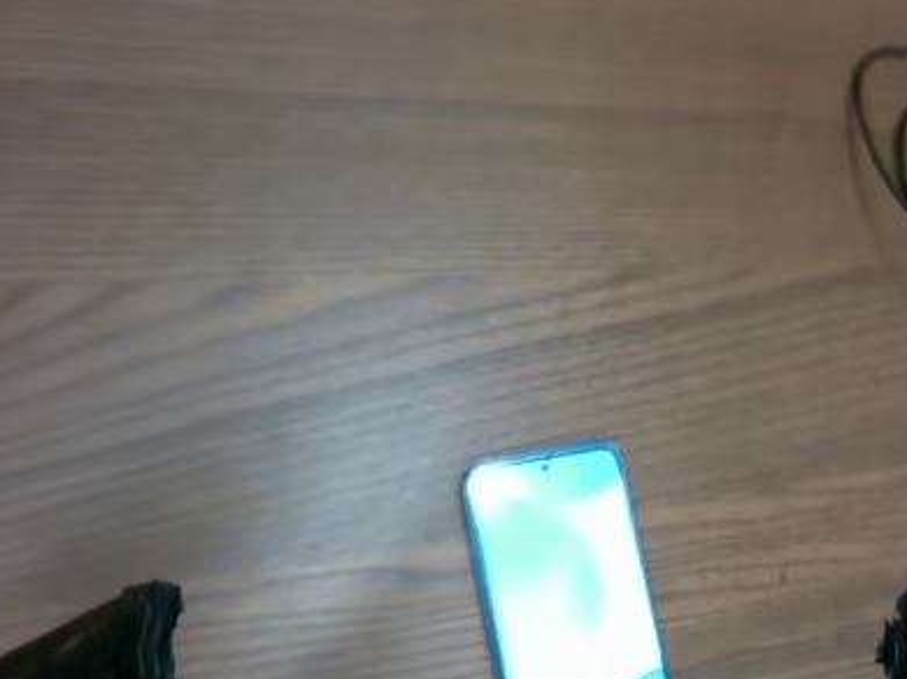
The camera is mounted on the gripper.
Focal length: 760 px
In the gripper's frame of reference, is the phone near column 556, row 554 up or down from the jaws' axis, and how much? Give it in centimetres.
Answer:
down by 14.7 centimetres
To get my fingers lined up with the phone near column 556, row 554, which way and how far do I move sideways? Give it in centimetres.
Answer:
right by 0.7 centimetres
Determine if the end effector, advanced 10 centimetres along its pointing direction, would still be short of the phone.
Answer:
yes
